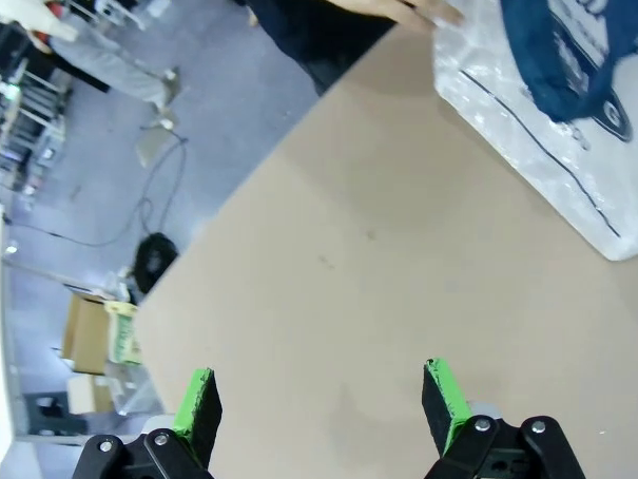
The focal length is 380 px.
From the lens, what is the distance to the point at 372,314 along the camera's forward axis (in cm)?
36.2

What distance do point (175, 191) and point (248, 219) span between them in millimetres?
1526

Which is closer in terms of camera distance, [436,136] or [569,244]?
[569,244]

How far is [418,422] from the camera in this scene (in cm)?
31.2

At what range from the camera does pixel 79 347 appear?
1.57 m

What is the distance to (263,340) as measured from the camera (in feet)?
1.38

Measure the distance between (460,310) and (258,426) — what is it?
26.0cm

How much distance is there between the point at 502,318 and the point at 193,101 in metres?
2.08

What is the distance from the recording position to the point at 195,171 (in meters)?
1.80

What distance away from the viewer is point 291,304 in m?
0.41

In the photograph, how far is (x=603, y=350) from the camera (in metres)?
0.24

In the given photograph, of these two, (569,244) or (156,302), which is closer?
(569,244)

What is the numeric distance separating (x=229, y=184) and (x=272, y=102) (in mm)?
415

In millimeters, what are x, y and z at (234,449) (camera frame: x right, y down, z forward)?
(-106, 254, 408)

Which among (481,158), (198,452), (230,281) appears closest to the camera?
(198,452)

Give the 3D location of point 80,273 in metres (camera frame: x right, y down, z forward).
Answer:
(-1.624, 0.209, 2.239)

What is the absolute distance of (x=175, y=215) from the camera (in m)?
1.79
